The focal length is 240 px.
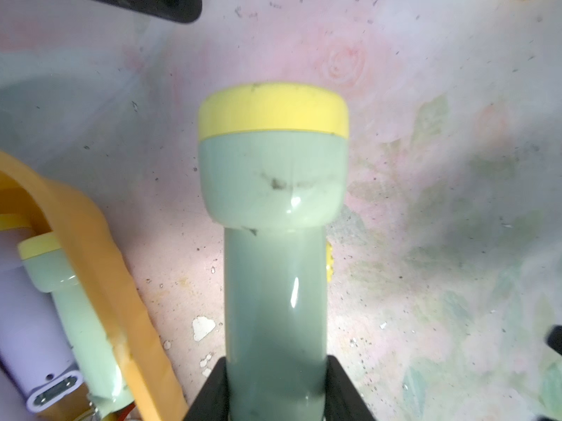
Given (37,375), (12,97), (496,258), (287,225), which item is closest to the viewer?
(287,225)

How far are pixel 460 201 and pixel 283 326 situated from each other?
9.00 inches

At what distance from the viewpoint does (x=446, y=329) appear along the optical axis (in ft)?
0.73

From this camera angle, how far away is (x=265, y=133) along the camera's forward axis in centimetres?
6.4

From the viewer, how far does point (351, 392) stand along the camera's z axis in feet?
0.23

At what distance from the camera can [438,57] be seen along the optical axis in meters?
0.22

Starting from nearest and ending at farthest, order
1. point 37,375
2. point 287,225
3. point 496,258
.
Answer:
point 287,225
point 37,375
point 496,258

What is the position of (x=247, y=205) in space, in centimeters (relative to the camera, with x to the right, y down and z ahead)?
(-1.0, -0.1, 6.6)

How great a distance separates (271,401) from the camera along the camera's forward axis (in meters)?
0.07

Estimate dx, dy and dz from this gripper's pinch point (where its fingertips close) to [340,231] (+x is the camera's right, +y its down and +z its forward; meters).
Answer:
(0.053, -0.038, 0.115)

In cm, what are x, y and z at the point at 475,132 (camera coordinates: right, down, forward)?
(17.7, -6.6, 22.3)

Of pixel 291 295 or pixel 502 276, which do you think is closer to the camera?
pixel 291 295

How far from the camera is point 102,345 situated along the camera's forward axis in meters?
0.14

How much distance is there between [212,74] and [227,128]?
152mm

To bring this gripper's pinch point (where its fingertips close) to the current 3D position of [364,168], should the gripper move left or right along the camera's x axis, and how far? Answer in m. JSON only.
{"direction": "right", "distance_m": 0.074}

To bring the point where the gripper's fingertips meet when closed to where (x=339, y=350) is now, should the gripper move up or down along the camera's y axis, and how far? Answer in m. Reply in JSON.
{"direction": "down", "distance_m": 0.063}

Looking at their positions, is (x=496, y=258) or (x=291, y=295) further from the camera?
(x=496, y=258)

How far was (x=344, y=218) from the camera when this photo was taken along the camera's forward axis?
207mm

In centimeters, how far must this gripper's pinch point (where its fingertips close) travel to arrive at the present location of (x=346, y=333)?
14.1

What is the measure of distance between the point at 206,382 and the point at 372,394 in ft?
0.68

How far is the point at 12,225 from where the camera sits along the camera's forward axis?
0.15 m

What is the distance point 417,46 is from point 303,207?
228 mm

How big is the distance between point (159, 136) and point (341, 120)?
0.530 ft

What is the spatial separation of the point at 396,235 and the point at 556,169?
0.17 meters

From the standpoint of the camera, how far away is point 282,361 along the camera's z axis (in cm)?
6.9

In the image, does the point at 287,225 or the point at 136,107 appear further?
the point at 136,107

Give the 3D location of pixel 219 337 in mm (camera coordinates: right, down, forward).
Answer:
(-52, 101, 193)
